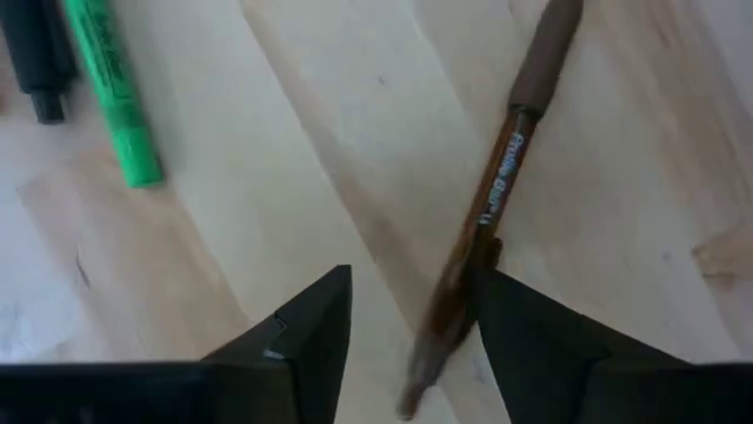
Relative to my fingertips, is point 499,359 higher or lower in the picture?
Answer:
lower
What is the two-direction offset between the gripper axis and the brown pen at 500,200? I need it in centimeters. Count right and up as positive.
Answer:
(2.5, 2.2)
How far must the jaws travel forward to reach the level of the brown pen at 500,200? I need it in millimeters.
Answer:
9
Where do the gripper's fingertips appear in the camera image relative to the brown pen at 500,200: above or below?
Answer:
below
